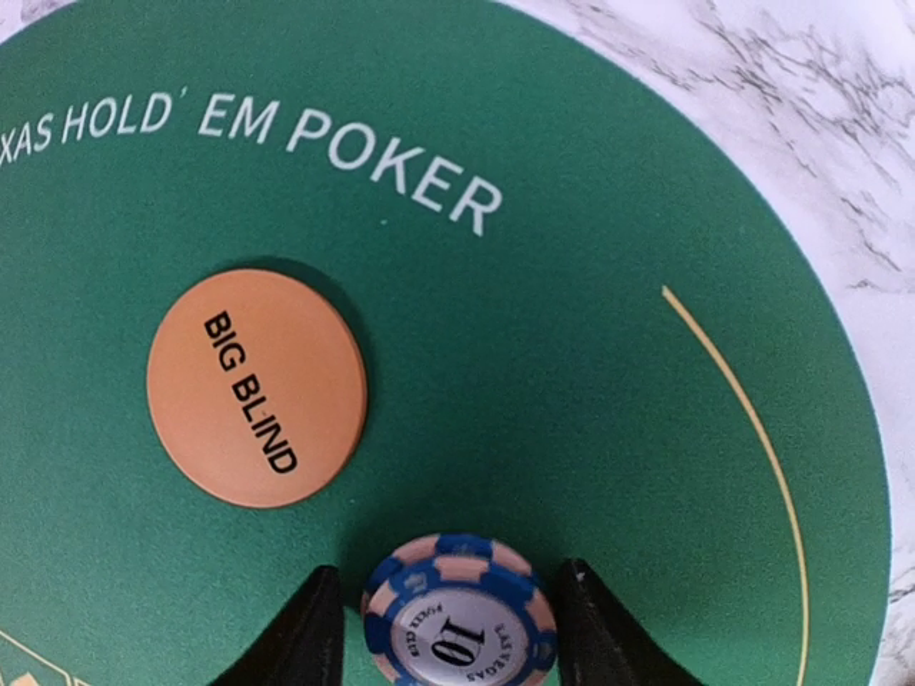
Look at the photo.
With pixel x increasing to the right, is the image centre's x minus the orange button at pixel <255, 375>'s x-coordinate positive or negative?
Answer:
Positive.
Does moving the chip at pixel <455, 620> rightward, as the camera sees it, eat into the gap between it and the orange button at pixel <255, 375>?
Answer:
No.
